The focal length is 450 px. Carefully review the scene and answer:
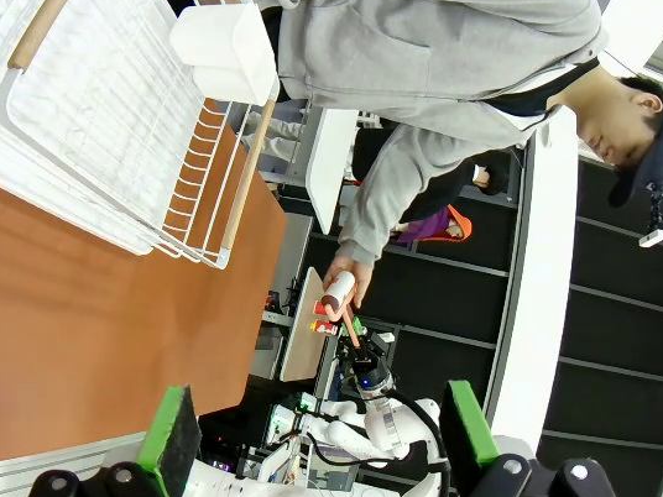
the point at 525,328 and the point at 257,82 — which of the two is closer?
the point at 257,82

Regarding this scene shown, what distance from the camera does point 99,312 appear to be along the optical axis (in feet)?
1.77

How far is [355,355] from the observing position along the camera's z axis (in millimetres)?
1017

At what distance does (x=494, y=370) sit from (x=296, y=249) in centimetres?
230.2

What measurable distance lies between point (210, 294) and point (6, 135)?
62.4 cm

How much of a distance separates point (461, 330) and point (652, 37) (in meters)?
3.20

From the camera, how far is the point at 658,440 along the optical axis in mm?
3555

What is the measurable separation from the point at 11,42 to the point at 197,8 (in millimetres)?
253

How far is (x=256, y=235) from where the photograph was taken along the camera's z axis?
1.13 metres

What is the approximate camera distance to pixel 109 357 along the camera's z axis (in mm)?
573

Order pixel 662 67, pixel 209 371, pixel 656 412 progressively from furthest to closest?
pixel 656 412 > pixel 662 67 > pixel 209 371

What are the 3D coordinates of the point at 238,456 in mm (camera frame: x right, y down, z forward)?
(-495, 1114, 2187)

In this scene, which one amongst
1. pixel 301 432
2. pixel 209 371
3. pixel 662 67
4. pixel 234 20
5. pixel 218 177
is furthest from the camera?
pixel 662 67

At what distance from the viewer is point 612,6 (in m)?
1.97

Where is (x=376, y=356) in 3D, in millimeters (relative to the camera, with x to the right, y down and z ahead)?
(105, 248, 1009)

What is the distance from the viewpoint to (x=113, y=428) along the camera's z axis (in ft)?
1.95

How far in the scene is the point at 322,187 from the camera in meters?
1.55

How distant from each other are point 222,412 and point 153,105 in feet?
5.69

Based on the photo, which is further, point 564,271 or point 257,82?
point 564,271

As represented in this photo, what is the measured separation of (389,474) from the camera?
13.820 ft

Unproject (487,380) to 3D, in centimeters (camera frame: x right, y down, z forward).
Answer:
(157.4, 129.9, 416.8)

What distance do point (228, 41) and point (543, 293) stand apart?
4.34 meters

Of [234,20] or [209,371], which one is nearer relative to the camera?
[234,20]
